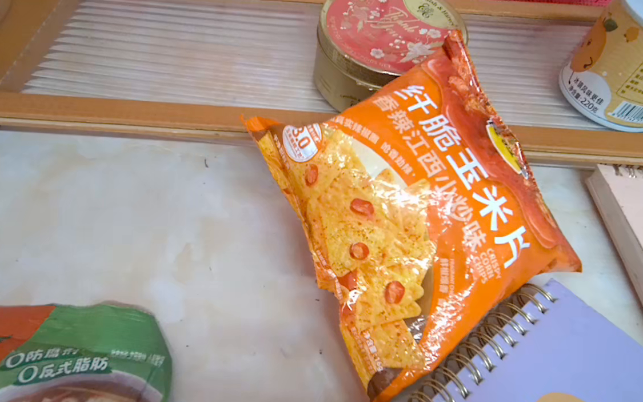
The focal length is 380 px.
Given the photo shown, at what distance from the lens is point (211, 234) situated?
19.8cm

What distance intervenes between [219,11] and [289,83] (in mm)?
111

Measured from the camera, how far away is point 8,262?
178 millimetres

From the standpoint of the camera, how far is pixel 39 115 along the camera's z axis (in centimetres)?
20.8

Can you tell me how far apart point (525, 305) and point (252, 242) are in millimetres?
130

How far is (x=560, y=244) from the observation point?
181 mm

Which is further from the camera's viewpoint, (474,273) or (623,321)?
(623,321)

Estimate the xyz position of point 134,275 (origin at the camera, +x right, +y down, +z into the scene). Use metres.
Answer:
(-0.092, 0.035, 0.179)

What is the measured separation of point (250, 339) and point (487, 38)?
31.9 cm

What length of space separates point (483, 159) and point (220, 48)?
0.221 metres

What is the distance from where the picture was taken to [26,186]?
0.206 meters

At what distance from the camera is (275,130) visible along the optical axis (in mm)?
172

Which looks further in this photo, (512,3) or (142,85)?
(512,3)

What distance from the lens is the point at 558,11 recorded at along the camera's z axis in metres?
0.374

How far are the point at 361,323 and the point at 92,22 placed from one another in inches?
12.43

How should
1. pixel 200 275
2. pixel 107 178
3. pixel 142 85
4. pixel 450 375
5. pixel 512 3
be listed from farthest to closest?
1. pixel 512 3
2. pixel 142 85
3. pixel 107 178
4. pixel 200 275
5. pixel 450 375

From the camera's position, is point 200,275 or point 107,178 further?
point 107,178

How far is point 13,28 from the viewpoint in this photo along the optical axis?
0.827 feet

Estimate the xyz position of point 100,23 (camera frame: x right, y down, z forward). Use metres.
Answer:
(-0.181, -0.134, 0.309)

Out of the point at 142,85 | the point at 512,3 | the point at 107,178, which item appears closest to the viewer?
the point at 107,178

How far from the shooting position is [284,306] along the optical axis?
17.8 cm

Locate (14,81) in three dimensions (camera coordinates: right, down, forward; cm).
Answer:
(-20.5, -7.4, 24.5)

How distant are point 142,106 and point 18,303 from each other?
117 millimetres
